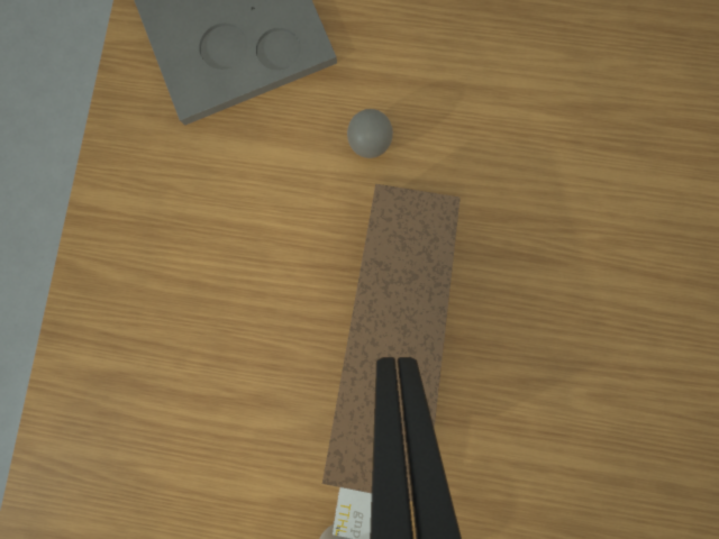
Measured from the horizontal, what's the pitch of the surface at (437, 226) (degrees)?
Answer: 9°
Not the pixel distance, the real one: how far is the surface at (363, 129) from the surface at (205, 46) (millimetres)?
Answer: 210mm
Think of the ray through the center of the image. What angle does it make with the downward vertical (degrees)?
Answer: 5°
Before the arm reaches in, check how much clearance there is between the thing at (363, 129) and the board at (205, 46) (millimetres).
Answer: 76mm
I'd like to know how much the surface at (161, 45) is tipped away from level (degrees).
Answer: 0°
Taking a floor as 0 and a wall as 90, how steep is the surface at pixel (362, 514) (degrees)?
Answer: 0°
